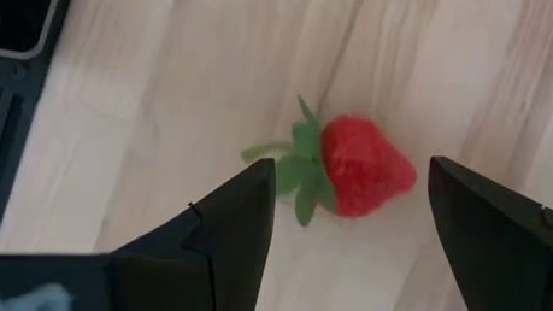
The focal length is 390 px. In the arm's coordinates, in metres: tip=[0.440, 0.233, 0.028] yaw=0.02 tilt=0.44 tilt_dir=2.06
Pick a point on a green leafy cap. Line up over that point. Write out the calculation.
Green leafy cap: at (307, 175)
Where the gripper would land: (351, 173)
Error right in the image ≈ -0.018 m
Error up in the image ≈ -0.005 m
Image right, in the arm's axes = (cos(yaw), sin(yaw)) = (cos(0.02), sin(0.02)) = (1.000, 0.020)
Image up, in the arm's axes = (-sin(yaw), cos(yaw)) = (-0.020, 1.000)
Move = error right × image right + error up × image up = -0.018 × (1.000, 0.020) + (-0.005) × (-0.020, 1.000) = (-0.018, -0.005) m
Goal = tip + move = (0.440, 0.233) + (-0.018, -0.005) = (0.422, 0.228) m
Distance to move = √((-0.018)² + (-0.005)²) = 0.019 m
Already lined up (within 0.02 m)? 0.019 < 0.02, so yes
